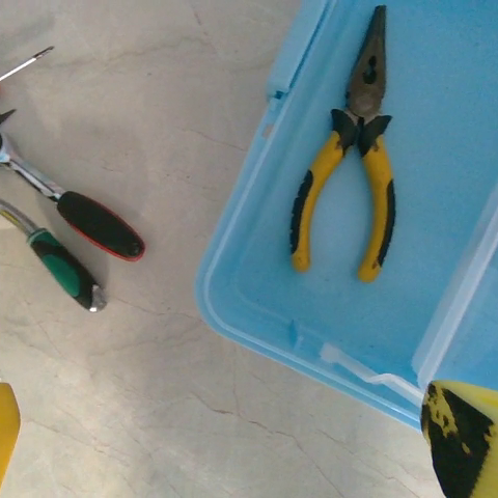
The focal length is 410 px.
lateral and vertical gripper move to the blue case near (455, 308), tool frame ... 13.9 centimetres right, 6.1 centimetres down
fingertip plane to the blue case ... 12.8 centimetres
